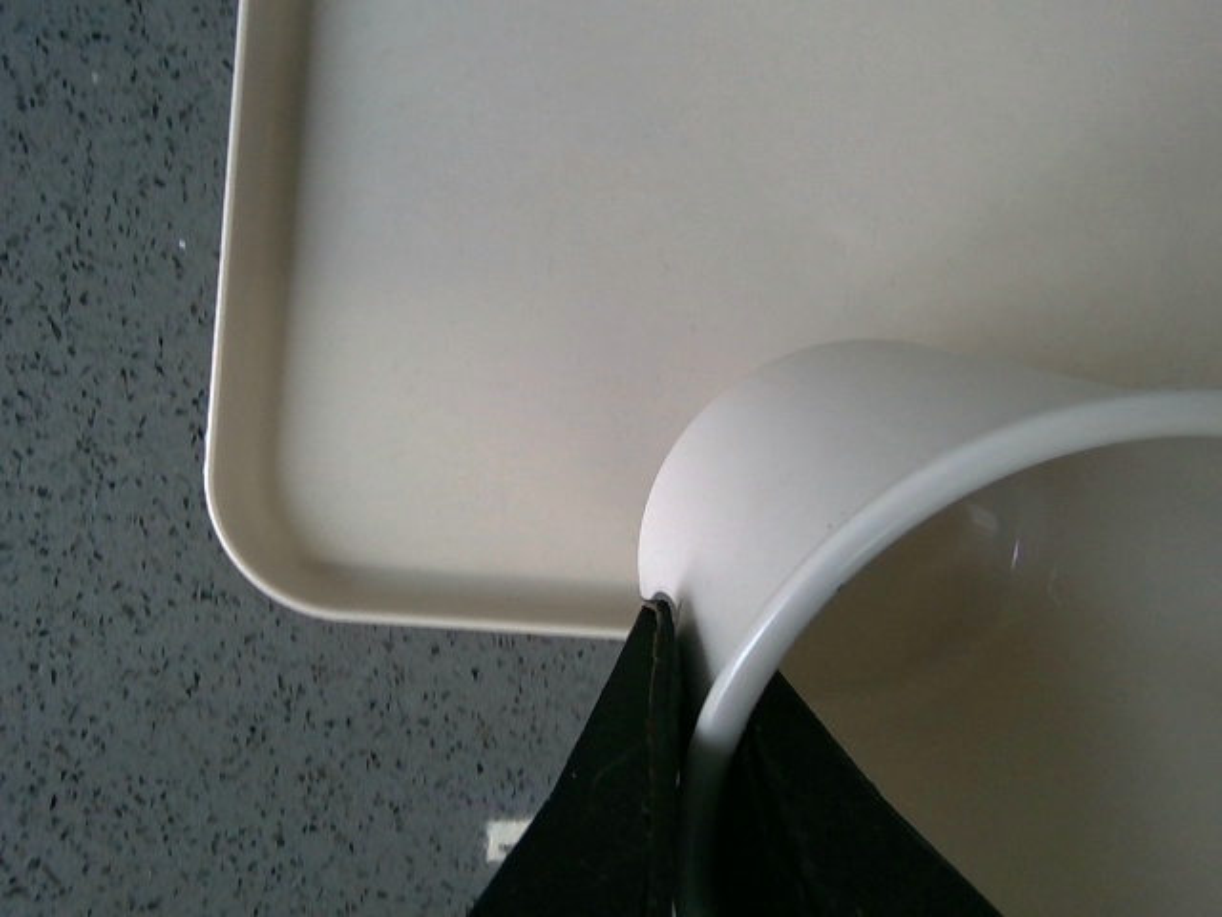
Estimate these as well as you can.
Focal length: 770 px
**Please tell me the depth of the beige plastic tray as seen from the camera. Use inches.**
The camera is 7.4 in from the beige plastic tray.

